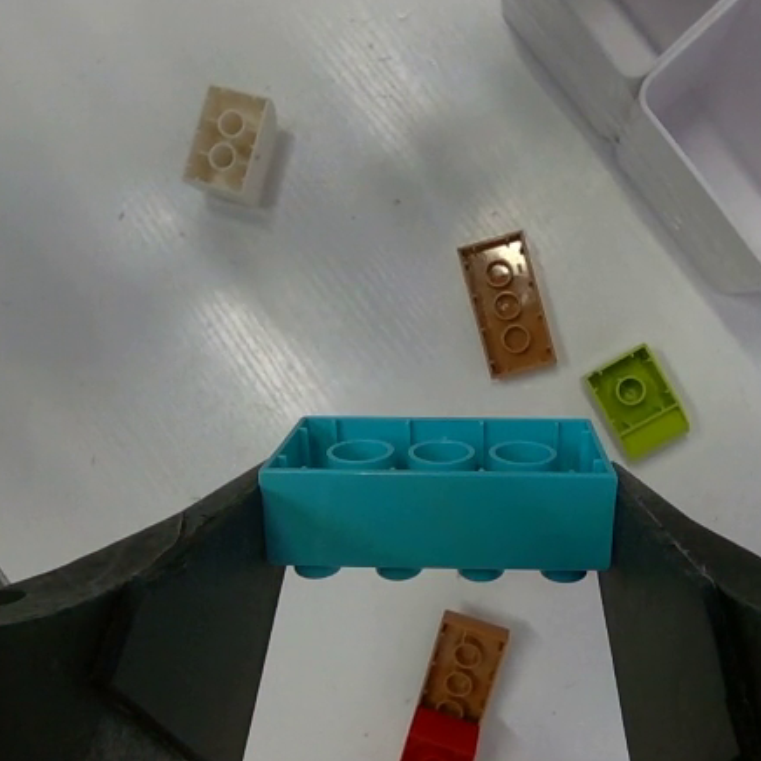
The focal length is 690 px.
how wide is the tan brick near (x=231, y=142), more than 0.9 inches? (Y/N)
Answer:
Y.
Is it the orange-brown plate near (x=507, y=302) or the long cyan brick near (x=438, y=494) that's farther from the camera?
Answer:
The orange-brown plate sits farther back.
